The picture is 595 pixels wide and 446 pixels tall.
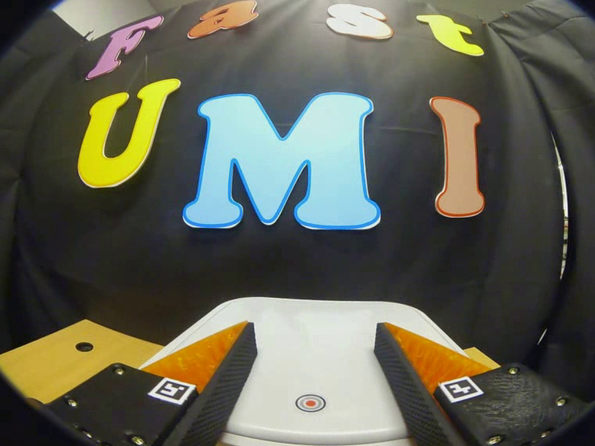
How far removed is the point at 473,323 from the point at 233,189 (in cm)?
68.6

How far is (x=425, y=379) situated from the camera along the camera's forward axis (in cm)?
7.6

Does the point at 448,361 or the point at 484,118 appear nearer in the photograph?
the point at 448,361

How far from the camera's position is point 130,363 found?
0.394 metres

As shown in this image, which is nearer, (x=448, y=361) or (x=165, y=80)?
(x=448, y=361)

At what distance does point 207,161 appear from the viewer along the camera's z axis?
1.437 ft

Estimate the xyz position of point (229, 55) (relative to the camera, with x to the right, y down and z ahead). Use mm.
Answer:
(-177, -462, 460)

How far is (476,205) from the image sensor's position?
455mm

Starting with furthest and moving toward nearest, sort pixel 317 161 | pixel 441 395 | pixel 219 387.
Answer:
1. pixel 317 161
2. pixel 219 387
3. pixel 441 395

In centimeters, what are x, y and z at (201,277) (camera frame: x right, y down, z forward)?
(-19.0, 12.2, 45.4)

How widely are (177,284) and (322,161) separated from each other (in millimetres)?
396

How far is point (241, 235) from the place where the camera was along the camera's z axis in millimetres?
442

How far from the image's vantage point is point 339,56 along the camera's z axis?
44.8 cm

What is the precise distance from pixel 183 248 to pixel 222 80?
16.57 inches

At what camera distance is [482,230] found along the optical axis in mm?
464

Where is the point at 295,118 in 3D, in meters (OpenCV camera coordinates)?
(-0.006, -0.226, 0.438)

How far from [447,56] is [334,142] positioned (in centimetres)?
48.8

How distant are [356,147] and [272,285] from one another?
0.328 m

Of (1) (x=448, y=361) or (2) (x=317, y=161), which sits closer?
(1) (x=448, y=361)

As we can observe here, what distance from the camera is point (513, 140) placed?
432mm

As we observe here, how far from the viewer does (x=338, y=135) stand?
42.8cm

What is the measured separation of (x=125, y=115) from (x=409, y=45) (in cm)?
76.2

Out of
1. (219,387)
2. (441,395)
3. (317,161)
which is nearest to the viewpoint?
(441,395)
